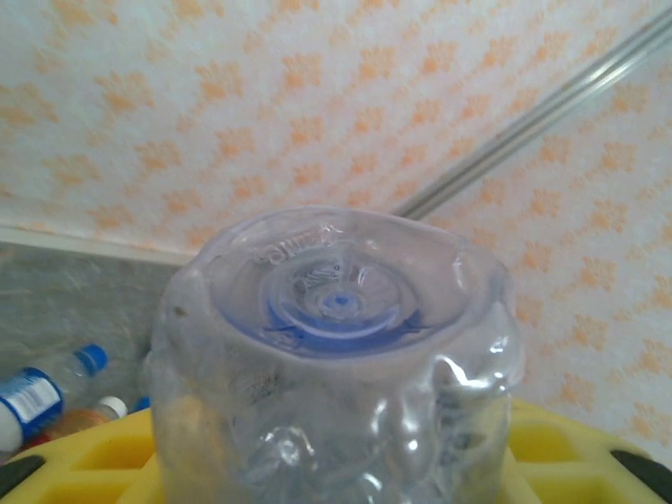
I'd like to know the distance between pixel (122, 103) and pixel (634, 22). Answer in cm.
Straight line: 72.6 cm.
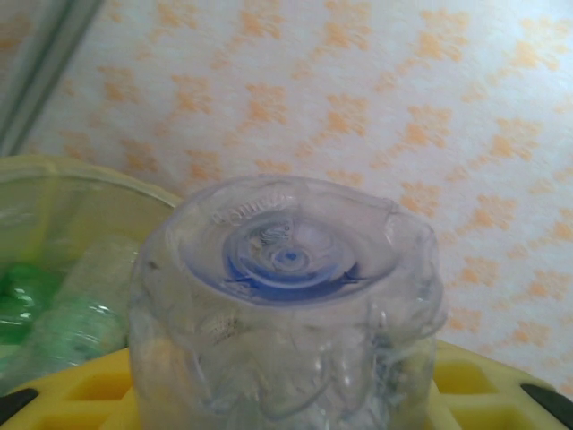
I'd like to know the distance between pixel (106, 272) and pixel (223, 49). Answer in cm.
Straight line: 27.1 cm.
